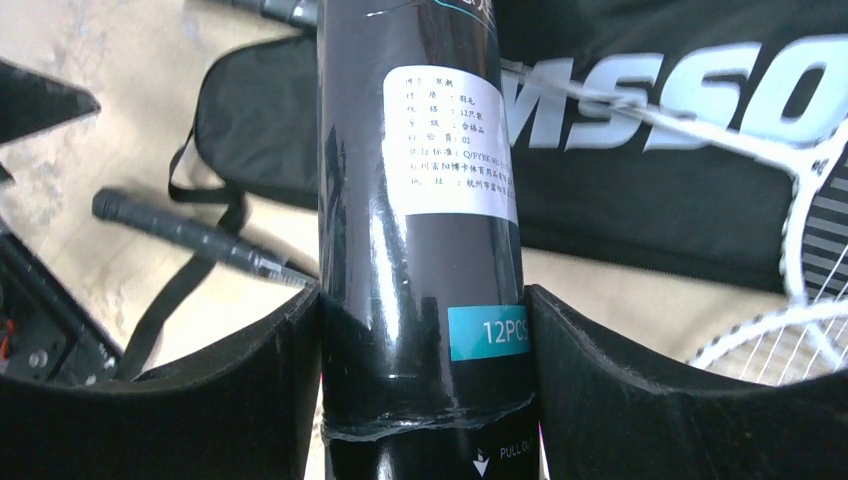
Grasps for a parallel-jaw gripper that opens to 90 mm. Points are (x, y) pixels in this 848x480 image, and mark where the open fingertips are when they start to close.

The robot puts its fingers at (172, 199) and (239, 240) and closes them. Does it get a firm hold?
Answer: No

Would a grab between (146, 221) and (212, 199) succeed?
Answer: No

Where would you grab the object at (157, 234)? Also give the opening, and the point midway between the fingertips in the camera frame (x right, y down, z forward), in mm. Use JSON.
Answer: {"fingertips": [[194, 271], [204, 161]], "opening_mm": 84, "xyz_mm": [-176, -23, 327]}

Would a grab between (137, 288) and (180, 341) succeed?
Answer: Yes

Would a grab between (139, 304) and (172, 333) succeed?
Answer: Yes

